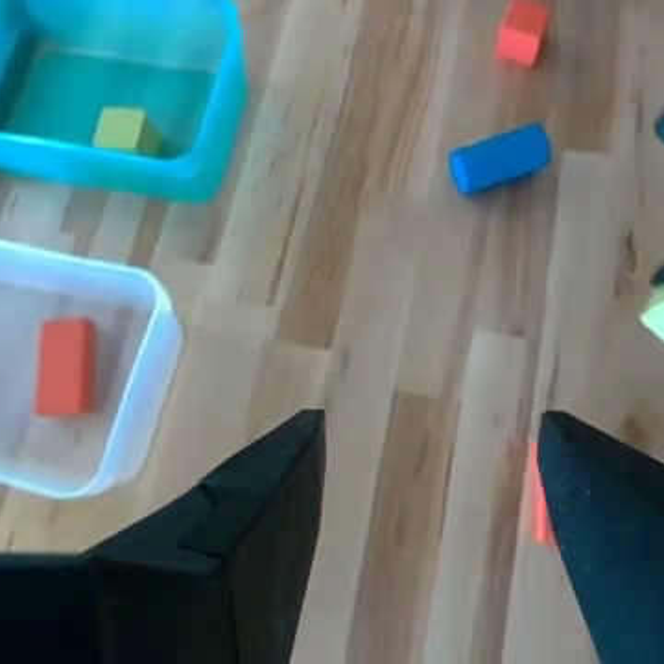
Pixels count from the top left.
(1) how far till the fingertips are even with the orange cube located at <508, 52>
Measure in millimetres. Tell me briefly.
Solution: Around 379 mm to go.
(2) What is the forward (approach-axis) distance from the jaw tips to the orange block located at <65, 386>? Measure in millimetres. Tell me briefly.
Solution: Something like 233 mm.
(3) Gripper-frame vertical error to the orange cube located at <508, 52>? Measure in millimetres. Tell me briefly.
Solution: 103 mm up in the tool frame.
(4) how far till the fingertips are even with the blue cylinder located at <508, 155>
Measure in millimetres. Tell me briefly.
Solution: 312 mm more.
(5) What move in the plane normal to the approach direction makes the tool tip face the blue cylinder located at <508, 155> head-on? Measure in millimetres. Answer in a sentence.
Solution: Translate 67 mm right and 34 mm up.
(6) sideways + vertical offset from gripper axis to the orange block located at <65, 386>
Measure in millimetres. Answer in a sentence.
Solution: Aligning the claw with the orange block located at <65, 386> in the end effector's frame takes 208 mm left and 96 mm down.
